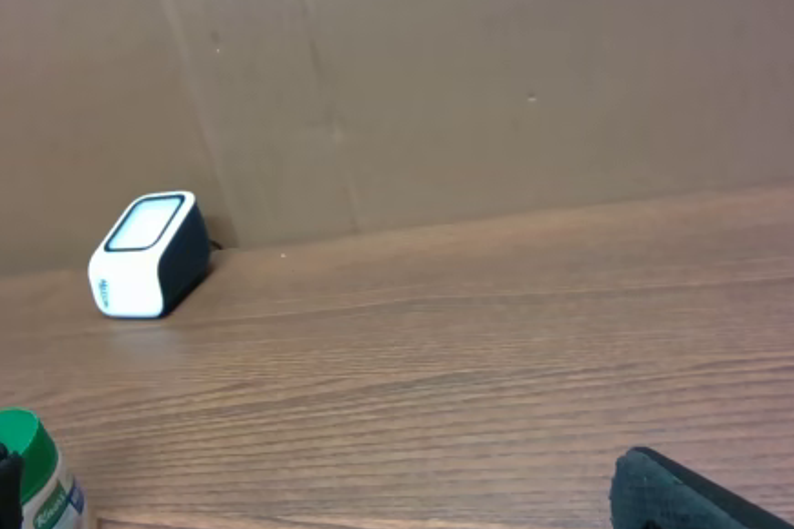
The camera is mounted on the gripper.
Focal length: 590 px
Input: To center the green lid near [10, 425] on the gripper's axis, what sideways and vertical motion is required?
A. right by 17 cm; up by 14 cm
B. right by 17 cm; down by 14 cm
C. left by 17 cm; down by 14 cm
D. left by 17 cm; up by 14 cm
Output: C. left by 17 cm; down by 14 cm
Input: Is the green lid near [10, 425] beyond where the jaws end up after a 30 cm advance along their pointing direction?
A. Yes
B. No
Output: B. No
